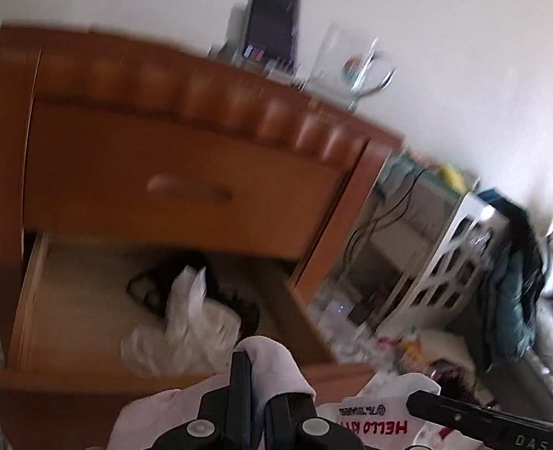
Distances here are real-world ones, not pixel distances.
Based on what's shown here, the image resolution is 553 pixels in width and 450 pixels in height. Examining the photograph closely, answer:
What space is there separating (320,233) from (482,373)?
85.1 cm

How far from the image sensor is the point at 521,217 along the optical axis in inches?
34.76

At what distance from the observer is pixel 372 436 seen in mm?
212

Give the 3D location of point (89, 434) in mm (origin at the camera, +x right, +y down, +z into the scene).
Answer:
(-156, 172, 212)

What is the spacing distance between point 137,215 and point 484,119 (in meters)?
1.181

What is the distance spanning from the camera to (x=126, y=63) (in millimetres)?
263

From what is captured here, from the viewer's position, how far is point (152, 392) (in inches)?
8.46

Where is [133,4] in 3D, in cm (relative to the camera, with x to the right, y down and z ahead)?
(-25.6, -43.5, 50.7)

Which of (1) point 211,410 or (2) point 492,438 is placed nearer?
(1) point 211,410

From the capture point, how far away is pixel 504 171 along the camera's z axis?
3.986ft

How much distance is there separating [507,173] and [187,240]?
4.666 ft

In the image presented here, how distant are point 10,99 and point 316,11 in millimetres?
648

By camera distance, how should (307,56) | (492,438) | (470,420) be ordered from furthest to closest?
1. (307,56)
2. (470,420)
3. (492,438)

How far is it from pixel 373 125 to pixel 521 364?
90.5 centimetres

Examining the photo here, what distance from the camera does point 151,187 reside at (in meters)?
0.346

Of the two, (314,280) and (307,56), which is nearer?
(314,280)

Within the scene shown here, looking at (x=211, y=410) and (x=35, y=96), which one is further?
(x=35, y=96)

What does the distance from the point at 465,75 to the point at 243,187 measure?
93.3cm

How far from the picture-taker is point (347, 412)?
0.744 feet

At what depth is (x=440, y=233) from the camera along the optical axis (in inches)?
31.17

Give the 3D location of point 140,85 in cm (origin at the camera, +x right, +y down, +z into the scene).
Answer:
(-12.3, -13.5, 28.1)

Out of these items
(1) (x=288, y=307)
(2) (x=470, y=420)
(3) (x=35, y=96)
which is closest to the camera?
(2) (x=470, y=420)

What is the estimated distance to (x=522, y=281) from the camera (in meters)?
0.862
